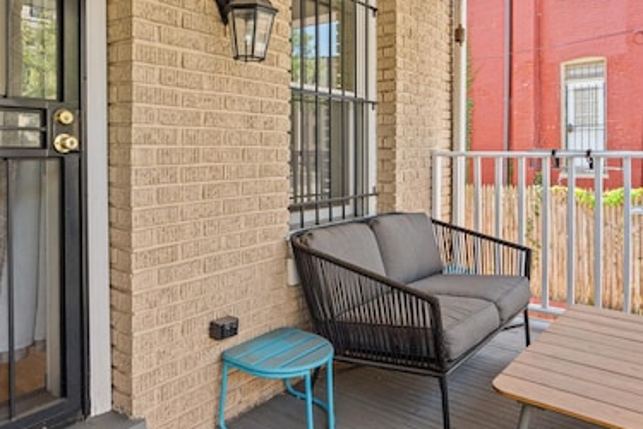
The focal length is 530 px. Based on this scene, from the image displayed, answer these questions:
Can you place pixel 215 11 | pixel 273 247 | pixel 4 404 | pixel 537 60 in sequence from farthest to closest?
pixel 537 60 > pixel 273 247 > pixel 215 11 > pixel 4 404

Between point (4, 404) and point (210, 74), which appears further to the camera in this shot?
point (210, 74)

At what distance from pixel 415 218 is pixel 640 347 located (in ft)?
4.99

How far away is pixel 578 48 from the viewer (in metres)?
7.77

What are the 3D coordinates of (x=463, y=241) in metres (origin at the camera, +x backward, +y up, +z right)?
(-3.94, -0.18, 1.02)

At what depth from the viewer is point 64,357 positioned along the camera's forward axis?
6.77ft

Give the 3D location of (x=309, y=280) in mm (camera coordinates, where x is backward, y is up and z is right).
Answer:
(-2771, -330, -66)

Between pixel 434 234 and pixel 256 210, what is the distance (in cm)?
167

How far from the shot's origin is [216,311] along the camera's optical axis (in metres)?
2.43

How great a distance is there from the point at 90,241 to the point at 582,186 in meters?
7.37

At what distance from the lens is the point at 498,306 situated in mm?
2929

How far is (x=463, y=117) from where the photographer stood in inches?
185

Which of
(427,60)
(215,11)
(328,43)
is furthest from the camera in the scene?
(427,60)

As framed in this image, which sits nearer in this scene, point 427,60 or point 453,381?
point 453,381

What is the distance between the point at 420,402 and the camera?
283 cm

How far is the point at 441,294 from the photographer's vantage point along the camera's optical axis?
3.04 meters

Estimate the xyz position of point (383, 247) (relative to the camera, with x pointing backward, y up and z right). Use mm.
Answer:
(-3277, -193, 367)

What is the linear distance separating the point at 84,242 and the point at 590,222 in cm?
440

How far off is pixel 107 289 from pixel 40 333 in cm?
29

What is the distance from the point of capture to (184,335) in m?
2.27

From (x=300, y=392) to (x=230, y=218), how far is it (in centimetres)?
104

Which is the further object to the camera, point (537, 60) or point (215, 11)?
point (537, 60)

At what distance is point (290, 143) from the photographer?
3.11 metres
